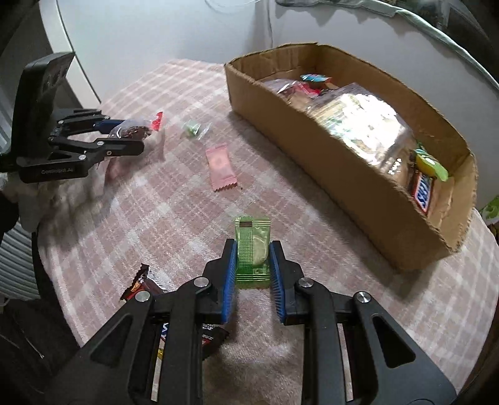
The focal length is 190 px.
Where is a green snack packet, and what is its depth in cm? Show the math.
Position in the image: (252, 249)
Opposite edges: (252, 217), (254, 285)
Span in the image = sqrt((254 - 252)^2 + (285 - 217)^2) = 68 px
Physical span: about 4.7 cm
Distance = focal length * physical span / span in the image = 190 * 4.7 / 68 = 13.1 cm
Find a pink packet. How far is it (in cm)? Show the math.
Position in the image: (221, 168)
Opposite edges: (209, 171), (231, 164)
Span in the image = sqrt((231 - 209)^2 + (171 - 164)^2) = 23 px
Physical span: about 2.1 cm
Distance = focal length * physical span / span in the image = 190 * 2.1 / 23 = 17.3 cm
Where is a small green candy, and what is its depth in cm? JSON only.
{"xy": [192, 128], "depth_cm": 20.5}
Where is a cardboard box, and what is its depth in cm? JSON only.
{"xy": [343, 174], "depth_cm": 11.6}
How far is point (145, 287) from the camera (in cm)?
10.4
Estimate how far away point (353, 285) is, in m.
0.116
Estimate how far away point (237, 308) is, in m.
0.115
